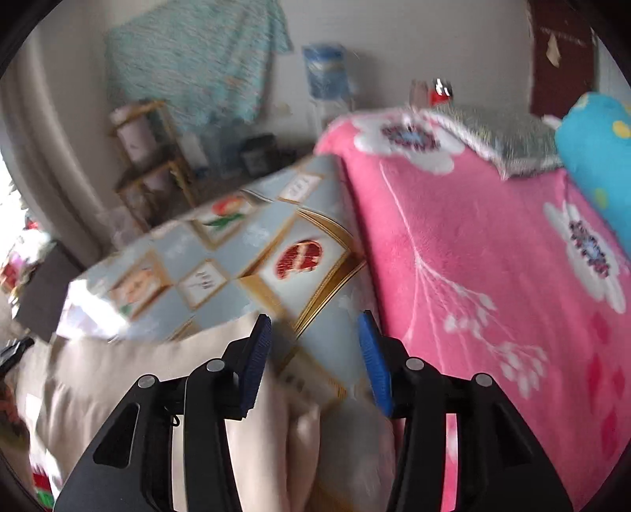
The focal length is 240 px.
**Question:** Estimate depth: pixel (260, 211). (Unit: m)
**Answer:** It's about 0.396 m away.

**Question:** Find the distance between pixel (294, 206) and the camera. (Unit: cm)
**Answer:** Depth: 36.0 cm.

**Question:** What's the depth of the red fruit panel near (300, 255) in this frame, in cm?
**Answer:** About 29.2 cm.

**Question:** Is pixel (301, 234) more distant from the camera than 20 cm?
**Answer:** yes

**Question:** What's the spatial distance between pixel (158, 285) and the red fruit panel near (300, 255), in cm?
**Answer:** It's about 24.0 cm.

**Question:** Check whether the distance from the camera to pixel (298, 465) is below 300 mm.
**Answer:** yes

